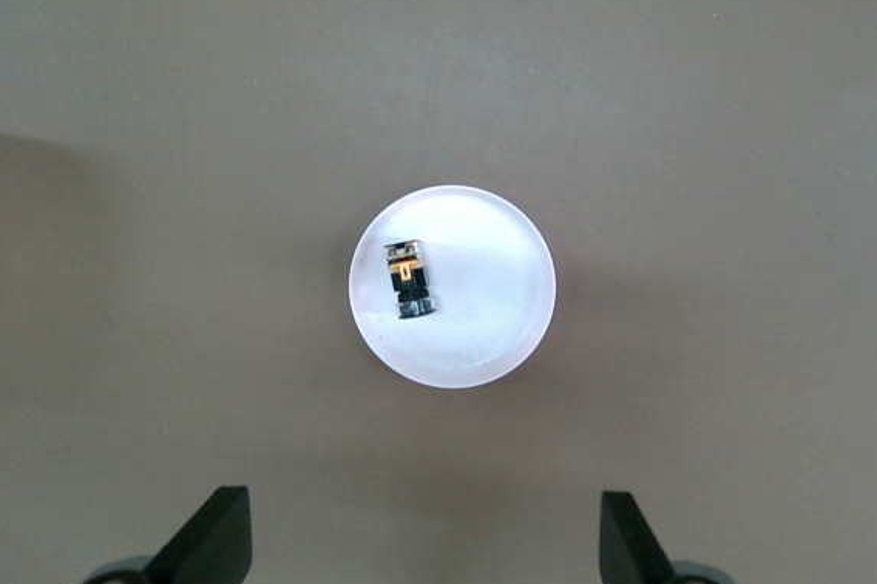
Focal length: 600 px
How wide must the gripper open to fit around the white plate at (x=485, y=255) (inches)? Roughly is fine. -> I'd say 7 inches.
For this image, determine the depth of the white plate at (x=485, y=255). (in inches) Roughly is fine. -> I'd say 21 inches.
